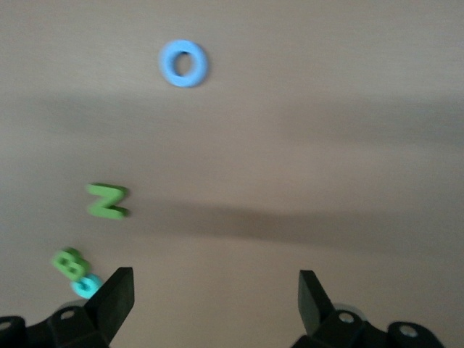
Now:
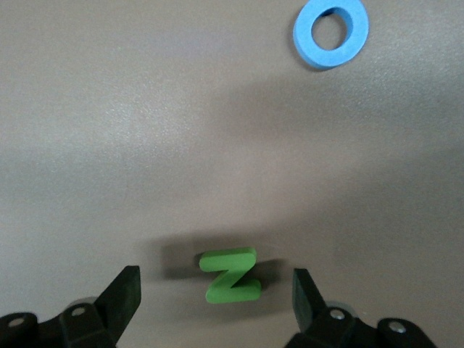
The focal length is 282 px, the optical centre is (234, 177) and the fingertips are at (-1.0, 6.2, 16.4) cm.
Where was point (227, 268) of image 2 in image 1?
[104, 195]
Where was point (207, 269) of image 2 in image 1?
[90, 192]
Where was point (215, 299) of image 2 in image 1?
[93, 213]
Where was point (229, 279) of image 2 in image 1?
[104, 202]
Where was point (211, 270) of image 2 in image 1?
[92, 194]
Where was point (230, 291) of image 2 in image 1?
[104, 210]
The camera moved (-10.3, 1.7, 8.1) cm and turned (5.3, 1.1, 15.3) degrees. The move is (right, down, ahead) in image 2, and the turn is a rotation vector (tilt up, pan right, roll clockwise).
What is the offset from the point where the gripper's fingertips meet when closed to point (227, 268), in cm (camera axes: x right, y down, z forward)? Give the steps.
Match in image 1: (104, 195)
Lens distortion: small
Without the rotation = (104, 195) rotated by (-5.3, -1.1, -15.3) degrees = (108, 257)
Parallax in x = 108 - 227 = -119 px
Pixels from centre = 108 - 234 = -126 px
Depth = (focal length · move right - pixels from centre · move ahead) / parallax = (282 · (-10.3) - (-126) · 8.1) / (-119) = (-2904.6 - (-1020.6)) / (-119) = -1884 / (-119) = 15.8 cm
Right of the camera = (x - centre x) · depth / focal length = (227 - 234) · 15.8 / 282 = -0.4 cm
Down from the camera = (y - centre y) · depth / focal length = (268 - 177) · 15.8 / 282 = 5.1 cm
From the fingertips = (right, down, depth) - fingertips = (-0.4, 5.1, 15.8) - (-1.0, 6.2, 16.4) = (0.6, -1.1, -0.6) cm
If I closed now, would that point be between the fingertips? maybe
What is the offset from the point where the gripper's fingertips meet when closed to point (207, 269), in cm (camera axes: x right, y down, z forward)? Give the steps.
Match in image 1: (90, 192)
Lens distortion: small
Without the rotation = (90, 192) rotated by (-5.3, -1.1, -15.3) degrees = (94, 258)
Parallax in x = 94 - 207 = -113 px
Pixels from centre = 94 - 234 = -140 px
Depth = (focal length · move right - pixels from centre · move ahead) / parallax = (282 · (-10.3) - (-140) · 8.1) / (-113) = (-2904.6 - (-1134)) / (-113) = -1770.6 / (-113) = 15.7 cm
Right of the camera = (x - centre x) · depth / focal length = (207 - 234) · 15.7 / 282 = -1.5 cm
Down from the camera = (y - centre y) · depth / focal length = (269 - 177) · 15.7 / 282 = 5.1 cm
From the fingertips = (right, down, depth) - fingertips = (-1.5, 5.1, 15.7) - (-1.0, 6.2, 16.4) = (-0.5, -1.1, -0.7) cm
If I closed now, would that point be between the fingertips? maybe
